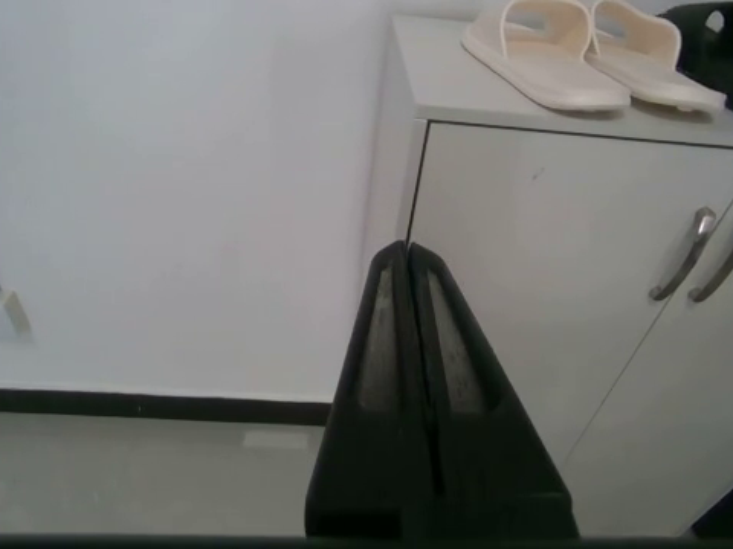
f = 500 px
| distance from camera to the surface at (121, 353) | 0.91 m |
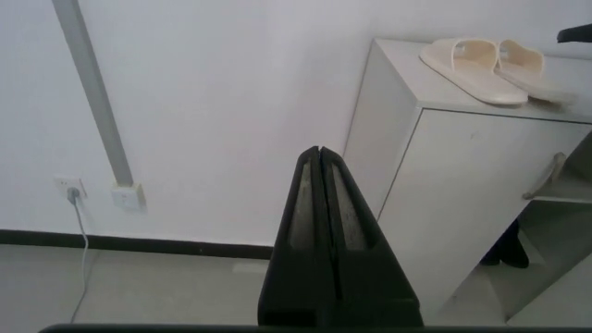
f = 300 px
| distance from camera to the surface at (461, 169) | 0.49 m |
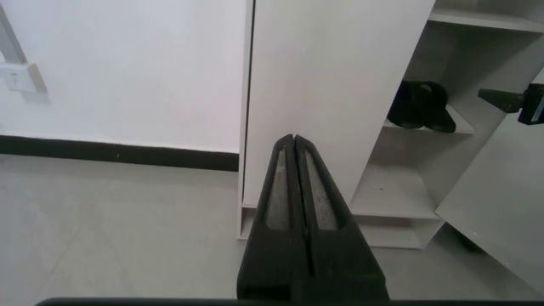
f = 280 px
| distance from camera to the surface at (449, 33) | 0.68 m |
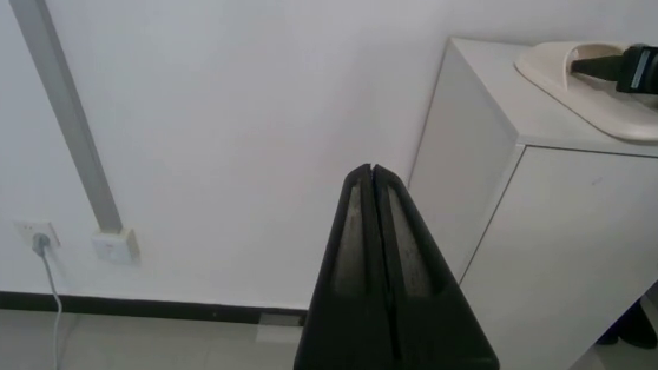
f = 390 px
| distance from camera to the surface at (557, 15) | 0.60 m |
